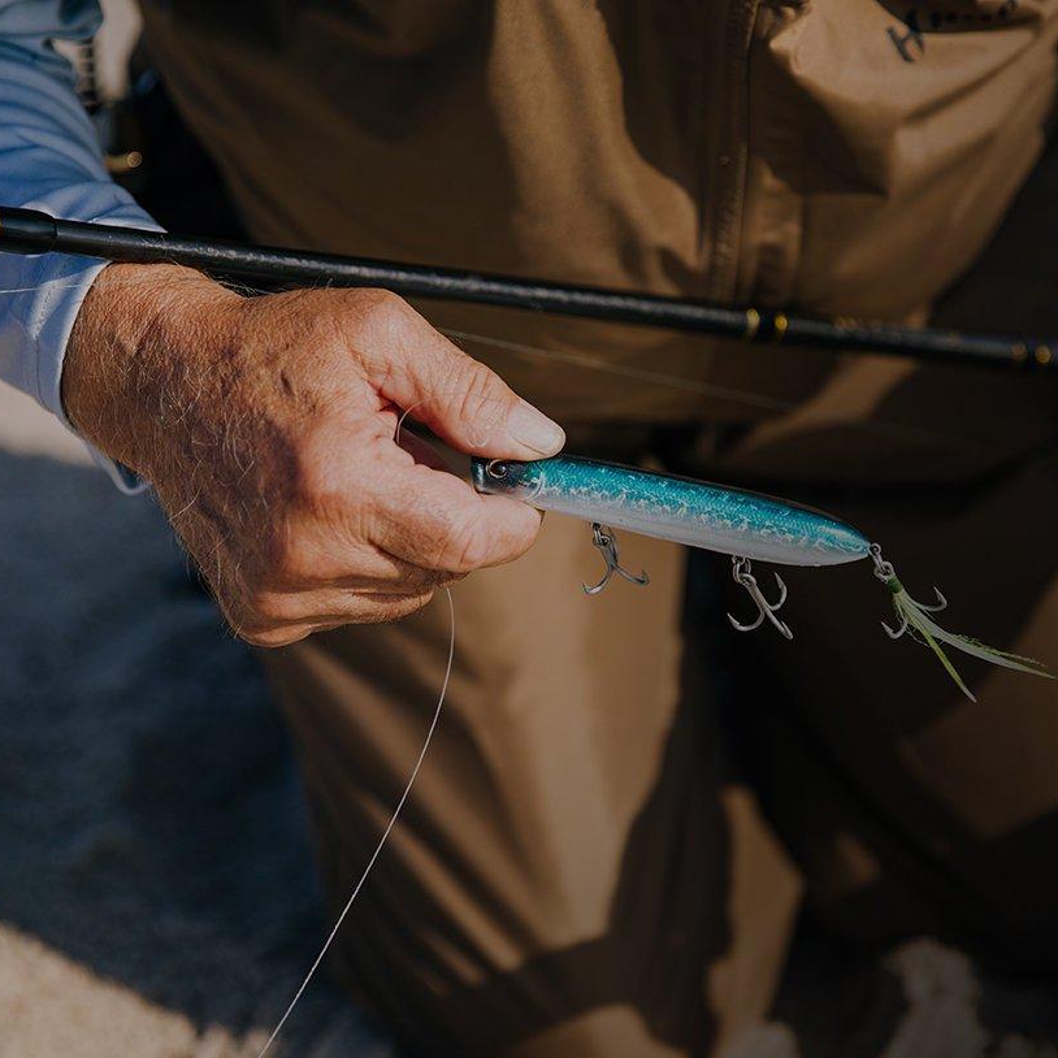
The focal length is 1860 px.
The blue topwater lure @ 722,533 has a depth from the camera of 56.1 cm.
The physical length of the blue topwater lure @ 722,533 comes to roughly 18.5 cm.
